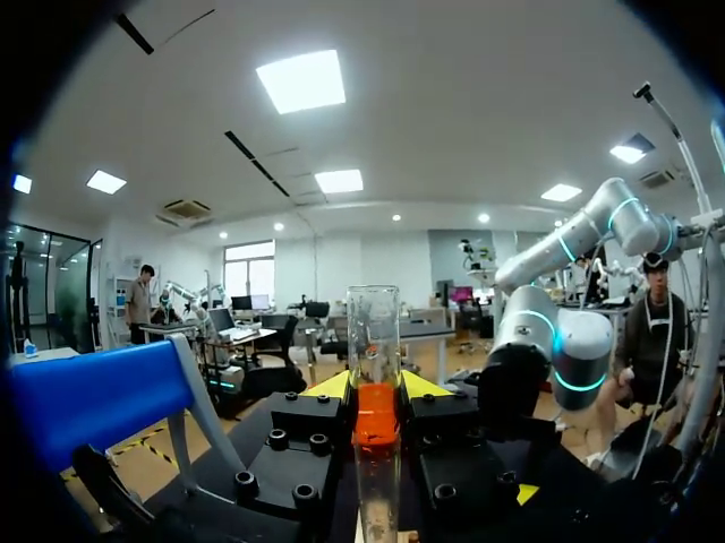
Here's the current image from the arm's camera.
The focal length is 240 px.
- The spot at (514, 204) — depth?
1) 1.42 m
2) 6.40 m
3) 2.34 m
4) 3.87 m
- 4)
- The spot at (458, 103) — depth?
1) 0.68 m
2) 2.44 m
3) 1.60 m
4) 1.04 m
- 3)
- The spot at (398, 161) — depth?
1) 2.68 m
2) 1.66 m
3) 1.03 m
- 1)
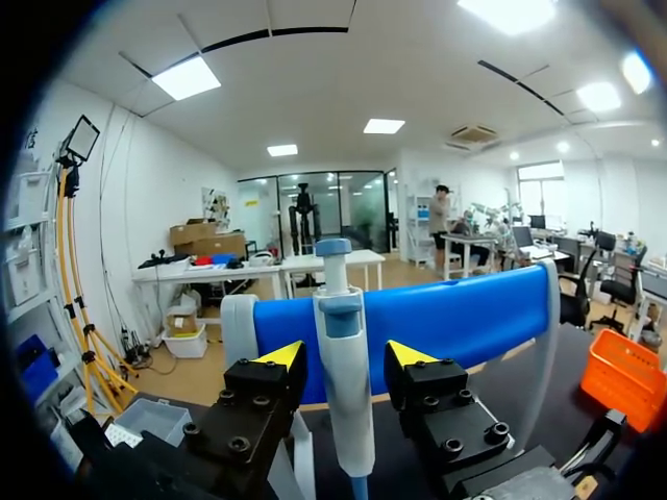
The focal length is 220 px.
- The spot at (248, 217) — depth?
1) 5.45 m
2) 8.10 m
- 1)
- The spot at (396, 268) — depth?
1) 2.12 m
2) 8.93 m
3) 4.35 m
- 3)
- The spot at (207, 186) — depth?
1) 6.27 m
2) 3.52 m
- 2)
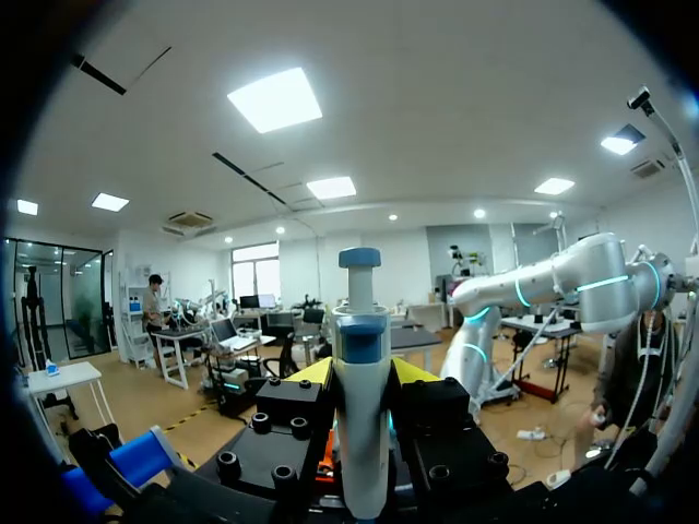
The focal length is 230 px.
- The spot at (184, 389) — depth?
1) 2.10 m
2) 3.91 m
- 1)
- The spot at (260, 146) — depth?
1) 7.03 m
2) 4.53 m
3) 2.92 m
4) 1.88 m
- 4)
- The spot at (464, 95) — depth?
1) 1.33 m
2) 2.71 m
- 1)
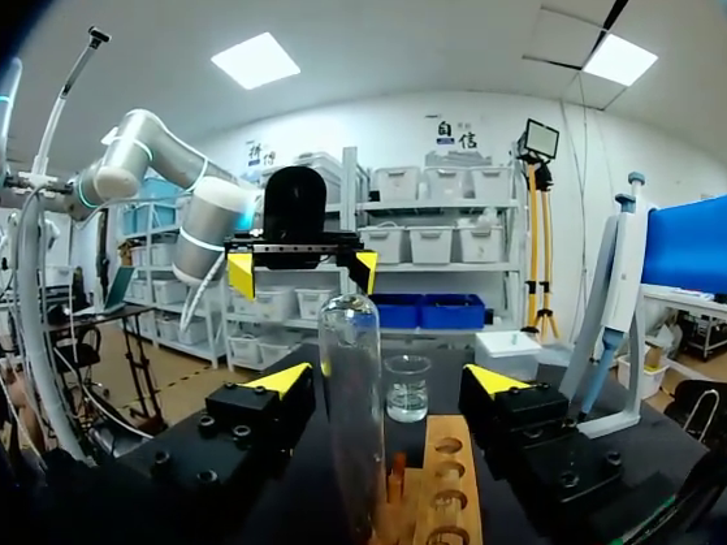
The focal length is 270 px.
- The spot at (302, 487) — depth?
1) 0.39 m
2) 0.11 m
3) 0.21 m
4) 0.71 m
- 3)
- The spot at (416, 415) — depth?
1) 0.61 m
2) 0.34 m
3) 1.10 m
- 2)
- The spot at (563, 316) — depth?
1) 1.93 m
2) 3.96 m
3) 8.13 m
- 1)
